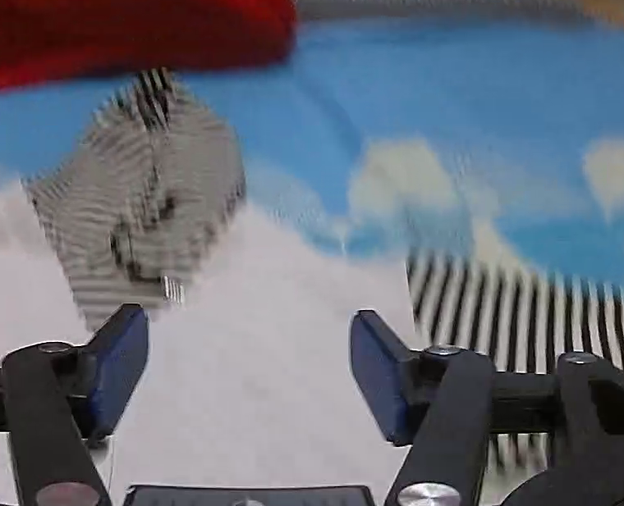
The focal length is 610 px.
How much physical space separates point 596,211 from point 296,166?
13.61 inches

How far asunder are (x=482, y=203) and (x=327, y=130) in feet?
0.794

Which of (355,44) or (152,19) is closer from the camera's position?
(152,19)

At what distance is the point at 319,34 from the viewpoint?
3.651 ft

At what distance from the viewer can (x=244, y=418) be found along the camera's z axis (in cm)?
40.6

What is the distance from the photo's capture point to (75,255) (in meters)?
0.540

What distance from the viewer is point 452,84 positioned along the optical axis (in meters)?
0.922

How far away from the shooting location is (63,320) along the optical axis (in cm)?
47.3

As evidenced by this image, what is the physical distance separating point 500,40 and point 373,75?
35.1cm

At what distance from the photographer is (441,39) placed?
110.5 centimetres

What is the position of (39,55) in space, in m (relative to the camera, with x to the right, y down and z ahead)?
(-0.442, -0.316, 0.891)

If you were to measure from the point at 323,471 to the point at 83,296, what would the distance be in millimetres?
257

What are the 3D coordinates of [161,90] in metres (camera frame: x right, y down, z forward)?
(-0.192, -0.207, 0.749)

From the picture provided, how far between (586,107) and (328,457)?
72.0 centimetres

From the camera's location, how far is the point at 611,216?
619 millimetres

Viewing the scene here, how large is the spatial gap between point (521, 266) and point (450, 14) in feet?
2.886

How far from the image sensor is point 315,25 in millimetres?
1164

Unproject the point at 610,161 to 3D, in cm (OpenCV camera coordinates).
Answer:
(38.8, -10.8, 72.2)

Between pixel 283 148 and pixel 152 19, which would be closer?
pixel 283 148

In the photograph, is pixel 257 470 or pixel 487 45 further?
pixel 487 45

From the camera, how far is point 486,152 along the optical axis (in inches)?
28.97

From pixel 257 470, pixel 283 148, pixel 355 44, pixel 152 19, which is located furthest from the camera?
pixel 355 44

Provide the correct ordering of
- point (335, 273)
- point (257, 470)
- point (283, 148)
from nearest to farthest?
1. point (257, 470)
2. point (335, 273)
3. point (283, 148)
